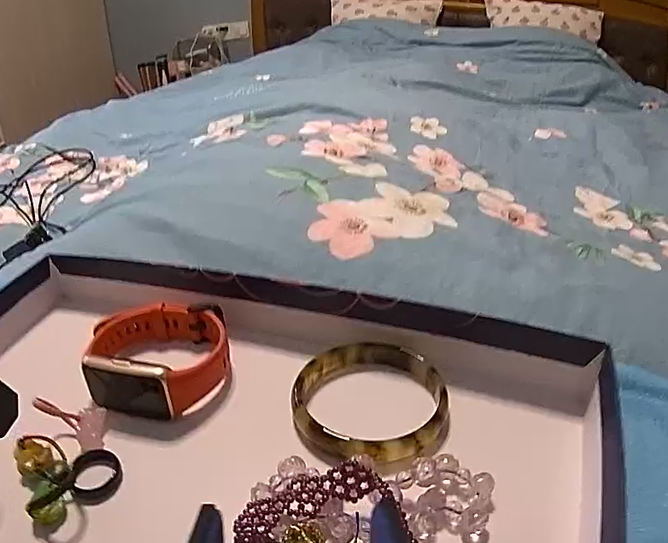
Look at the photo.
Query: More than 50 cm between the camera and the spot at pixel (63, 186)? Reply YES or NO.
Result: YES
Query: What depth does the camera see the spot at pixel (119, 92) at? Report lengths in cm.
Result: It's 270.8 cm away.
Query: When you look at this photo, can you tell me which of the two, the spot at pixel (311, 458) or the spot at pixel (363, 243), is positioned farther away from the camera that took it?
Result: I'd go with the spot at pixel (363, 243).
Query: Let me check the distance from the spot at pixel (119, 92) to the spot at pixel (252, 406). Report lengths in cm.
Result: Looks like 297.3 cm.
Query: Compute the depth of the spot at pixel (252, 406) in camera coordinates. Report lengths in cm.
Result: It's roughly 20.7 cm from the lens.
